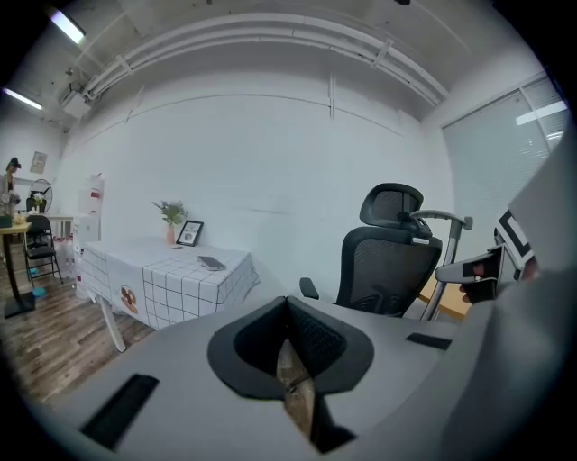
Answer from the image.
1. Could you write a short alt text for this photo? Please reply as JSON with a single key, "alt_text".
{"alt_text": "Wide-angle view from a gripper camera of a white-walled room with a cloth-covered table and a black office chair."}
2. Which of these is closer to the viewer: the checked-cloth table seen at (181, 279) or the spot at (299, 140)?
checked-cloth table seen at (181, 279)
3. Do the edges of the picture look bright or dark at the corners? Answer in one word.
Dark
4. whats closer to the camera the spot at (379, 170) or the spot at (225, 319)
spot at (225, 319)
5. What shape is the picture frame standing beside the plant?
The frame is rectangular.
6. How far back from the lens is the spot at (215, 144) (centimetres)?
89.9
7. Is the spot at (370, 254) in front of the spot at (215, 187), as seen from the camera?
yes
